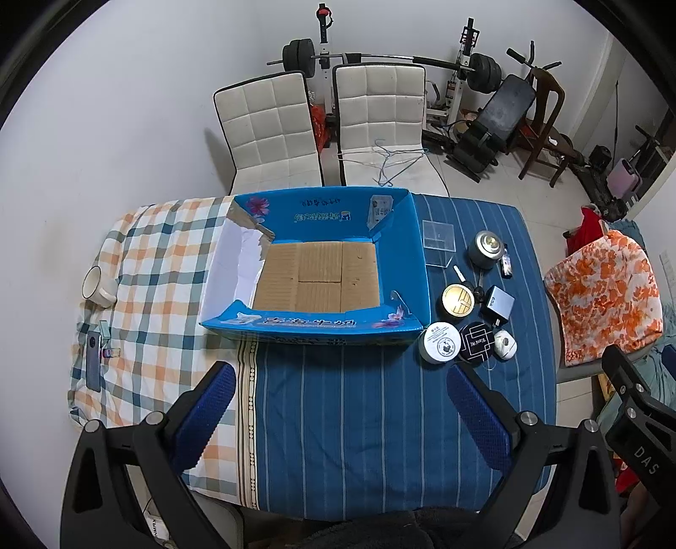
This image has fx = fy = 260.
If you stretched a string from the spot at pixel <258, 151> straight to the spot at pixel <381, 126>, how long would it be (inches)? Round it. 22 inches
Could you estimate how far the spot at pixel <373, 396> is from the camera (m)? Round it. 0.39 metres
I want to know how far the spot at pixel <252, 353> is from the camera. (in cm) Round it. 43 centimetres
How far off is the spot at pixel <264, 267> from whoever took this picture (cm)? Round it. 49 centimetres
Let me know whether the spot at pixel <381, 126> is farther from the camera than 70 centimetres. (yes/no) yes
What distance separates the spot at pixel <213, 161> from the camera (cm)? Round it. 110 centimetres
